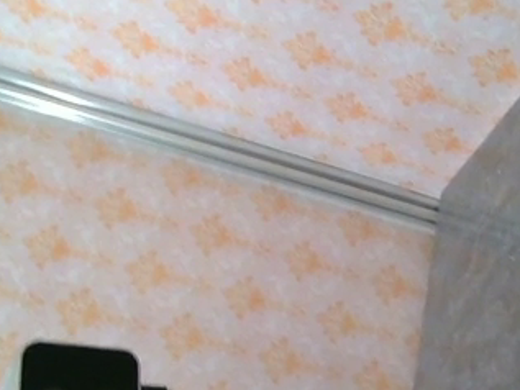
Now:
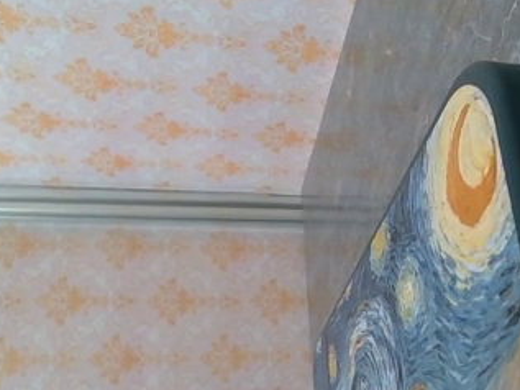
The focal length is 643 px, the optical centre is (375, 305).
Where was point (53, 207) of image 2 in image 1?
[224, 152]
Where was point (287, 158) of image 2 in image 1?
[440, 161]
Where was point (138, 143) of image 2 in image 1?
[320, 115]
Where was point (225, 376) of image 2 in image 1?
[334, 337]
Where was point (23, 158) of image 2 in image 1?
[218, 104]
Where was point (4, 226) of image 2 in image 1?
[177, 159]
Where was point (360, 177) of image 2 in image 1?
out of view
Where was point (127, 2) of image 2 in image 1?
out of view
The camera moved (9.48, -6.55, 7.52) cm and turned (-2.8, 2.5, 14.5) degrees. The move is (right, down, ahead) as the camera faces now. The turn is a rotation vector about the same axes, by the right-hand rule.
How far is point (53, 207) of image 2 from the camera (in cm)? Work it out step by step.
Match in image 1: (224, 152)
Lens distortion: small
With the camera's turn undone = (224, 152) rotated by (2.8, -2.5, -14.5) degrees = (154, 164)
Parallax in x = 154 - 53 = 101 px
Pixels from centre = 154 - 375 = -221 px
Depth = (focal length * move right - pixels from centre * move ahead) / parallax = (643 * 9.48 - (-221) * 7.52) / 101 = (6095.64 - (-1661.92)) / 101 = 7757.56 / 101 = 76.8 cm
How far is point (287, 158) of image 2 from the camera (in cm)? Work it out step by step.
Match in image 1: (440, 161)
Lens distortion: small
With the camera's turn undone = (440, 161) rotated by (2.8, -2.5, -14.5) degrees = (370, 120)
Parallax in x = 370 - 287 = 83 px
Pixels from centre = 370 - 375 = -5 px
Depth = (focal length * move right - pixels from centre * move ahead) / parallax = (643 * 9.48 - (-5) * 7.52) / 83 = (6095.64 - (-37.6)) / 83 = 6133.24 / 83 = 73.9 cm
